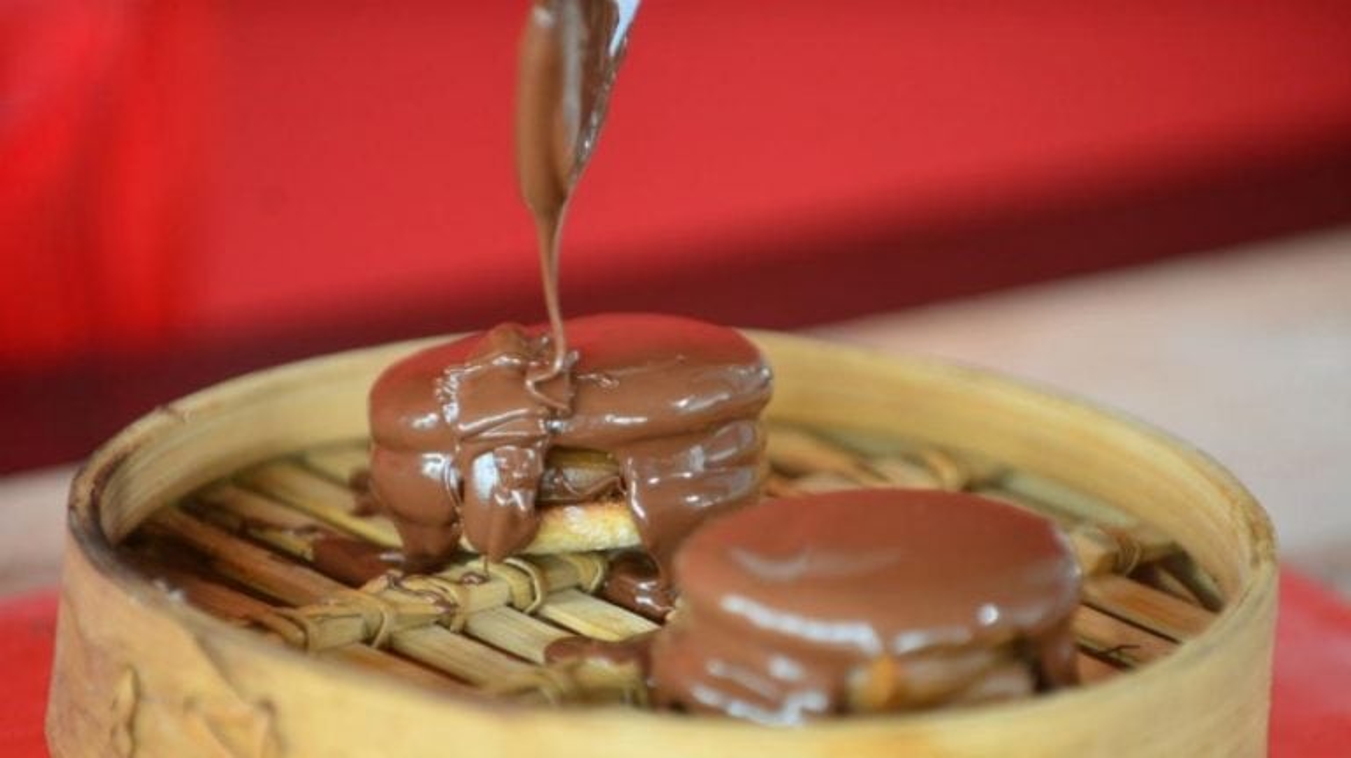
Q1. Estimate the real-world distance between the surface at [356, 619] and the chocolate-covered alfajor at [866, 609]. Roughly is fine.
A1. 103 mm

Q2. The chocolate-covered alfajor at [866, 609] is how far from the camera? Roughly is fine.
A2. 490 mm

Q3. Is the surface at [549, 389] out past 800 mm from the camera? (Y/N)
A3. N

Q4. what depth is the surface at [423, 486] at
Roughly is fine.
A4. 576 mm

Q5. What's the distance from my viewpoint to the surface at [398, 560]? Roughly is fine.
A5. 591 mm

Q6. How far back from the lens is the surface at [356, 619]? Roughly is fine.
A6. 552 mm

